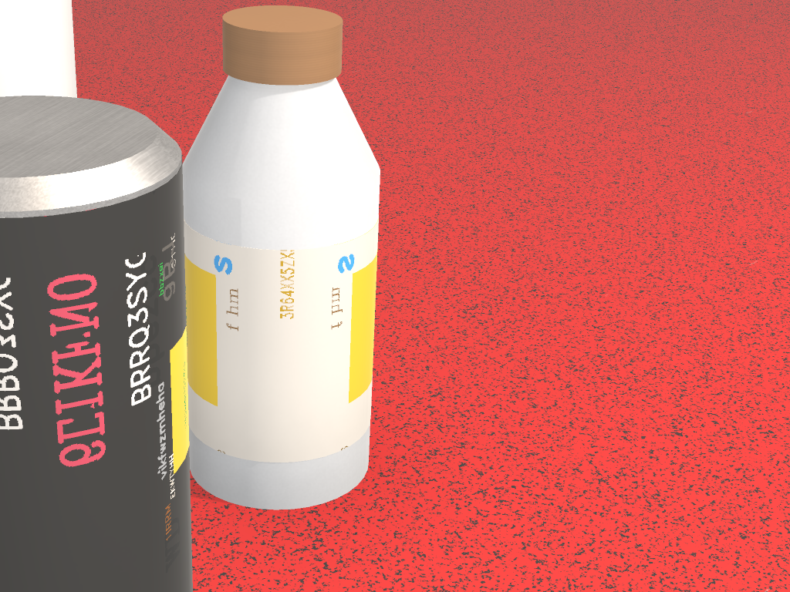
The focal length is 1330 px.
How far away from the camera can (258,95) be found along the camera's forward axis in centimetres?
32.7

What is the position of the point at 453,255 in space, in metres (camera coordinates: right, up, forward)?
(0.023, 0.016, 0.532)

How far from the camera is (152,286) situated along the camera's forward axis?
0.220 meters

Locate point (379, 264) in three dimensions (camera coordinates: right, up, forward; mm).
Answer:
(-6, 12, 521)

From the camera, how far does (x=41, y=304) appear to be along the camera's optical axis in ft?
0.682

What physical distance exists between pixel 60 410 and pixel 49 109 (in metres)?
0.056

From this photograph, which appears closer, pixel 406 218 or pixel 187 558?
pixel 187 558

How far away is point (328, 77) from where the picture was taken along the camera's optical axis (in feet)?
1.083

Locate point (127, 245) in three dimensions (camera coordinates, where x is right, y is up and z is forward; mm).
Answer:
(-43, 8, 213)

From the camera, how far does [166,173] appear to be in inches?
8.59

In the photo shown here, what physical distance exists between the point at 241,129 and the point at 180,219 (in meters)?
0.104

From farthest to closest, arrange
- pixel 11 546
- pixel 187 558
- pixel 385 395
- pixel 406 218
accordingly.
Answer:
pixel 406 218 → pixel 385 395 → pixel 187 558 → pixel 11 546

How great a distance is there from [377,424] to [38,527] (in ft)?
0.627

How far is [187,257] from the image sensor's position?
0.348 meters

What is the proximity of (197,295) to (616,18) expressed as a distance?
663mm

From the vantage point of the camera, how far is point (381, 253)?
0.531 metres

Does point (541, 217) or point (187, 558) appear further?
point (541, 217)

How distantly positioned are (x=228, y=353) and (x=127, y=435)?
0.120 meters

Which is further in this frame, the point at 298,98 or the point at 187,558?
the point at 298,98

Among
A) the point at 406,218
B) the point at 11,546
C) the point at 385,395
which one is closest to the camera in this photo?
the point at 11,546

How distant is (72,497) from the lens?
22.3cm

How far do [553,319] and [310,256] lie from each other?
0.169 metres

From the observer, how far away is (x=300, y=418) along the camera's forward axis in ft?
1.154
